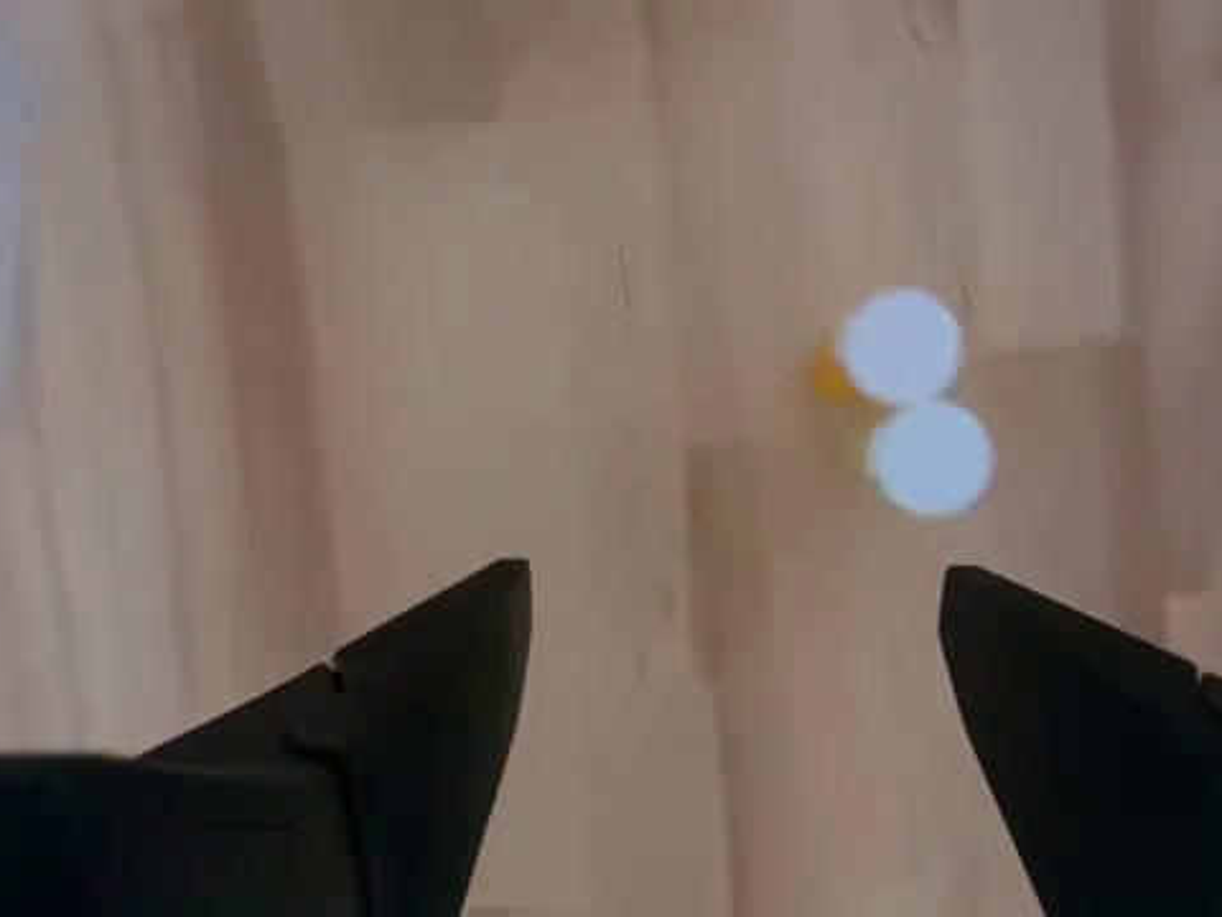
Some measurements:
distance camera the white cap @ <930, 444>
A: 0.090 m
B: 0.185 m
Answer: B
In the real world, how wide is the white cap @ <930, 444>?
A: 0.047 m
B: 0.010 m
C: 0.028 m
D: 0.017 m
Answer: C
